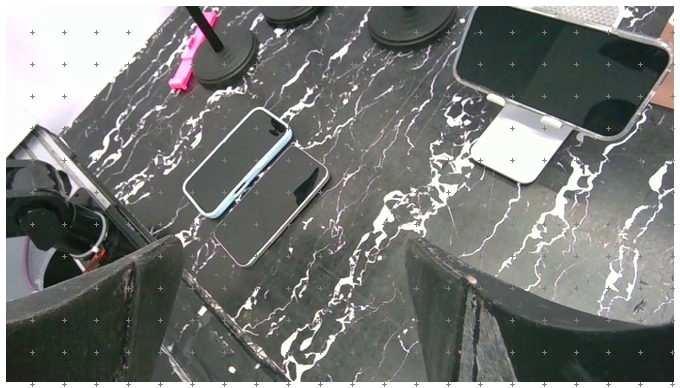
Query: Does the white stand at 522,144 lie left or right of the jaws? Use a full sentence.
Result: The white stand at 522,144 is positioned to the gripper's right.
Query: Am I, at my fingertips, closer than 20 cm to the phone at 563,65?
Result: No
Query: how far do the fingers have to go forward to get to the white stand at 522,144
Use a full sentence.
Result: To be level with the white stand at 522,144, the gripper must still advance 20.0 cm.
